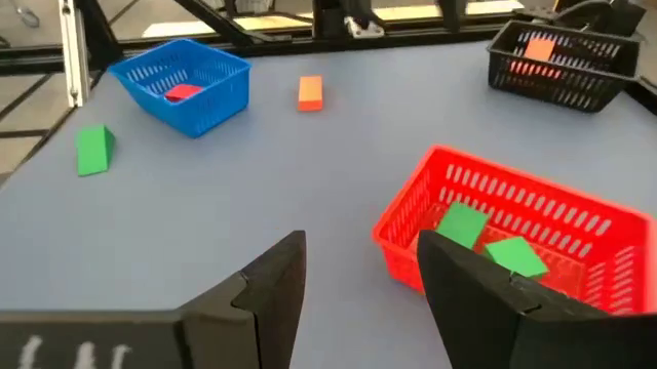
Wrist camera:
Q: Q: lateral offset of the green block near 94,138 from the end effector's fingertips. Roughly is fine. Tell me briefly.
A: That's 27 cm to the left.
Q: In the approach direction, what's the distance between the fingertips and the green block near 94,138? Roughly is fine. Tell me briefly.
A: 27 cm ahead.
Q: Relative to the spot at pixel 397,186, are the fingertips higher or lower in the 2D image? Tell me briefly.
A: The fingertips are lower in the 2D image.
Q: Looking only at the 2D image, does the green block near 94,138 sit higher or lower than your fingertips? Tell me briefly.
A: In the 2D image, the green block near 94,138 appears higher than the fingertips.
